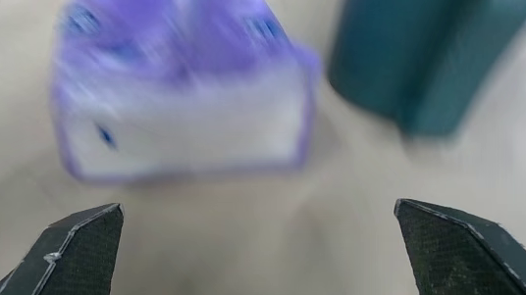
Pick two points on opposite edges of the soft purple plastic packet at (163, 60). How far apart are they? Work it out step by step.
True size ≈ 9.3 cm
Opposite edges: (54, 60), (316, 60)
Apparent size = 316 - 54 = 262 px
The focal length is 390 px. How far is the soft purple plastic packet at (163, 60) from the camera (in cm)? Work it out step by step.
Depth = focal length · true size / apparent size = 390 · 9.3 / 262 = 13.8 cm
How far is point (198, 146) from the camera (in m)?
0.14
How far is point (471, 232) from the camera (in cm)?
7.3
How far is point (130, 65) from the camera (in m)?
0.13
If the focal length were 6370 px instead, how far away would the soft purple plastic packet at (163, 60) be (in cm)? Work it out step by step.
Depth = focal length · true size / apparent size = 6370 · 9.3 / 262 = 226.1 cm
